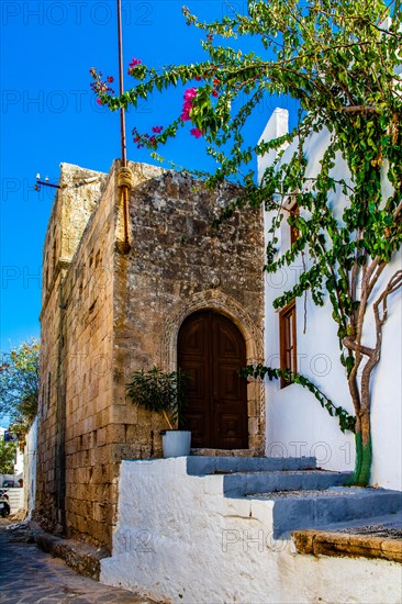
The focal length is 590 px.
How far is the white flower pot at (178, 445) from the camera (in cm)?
640.6
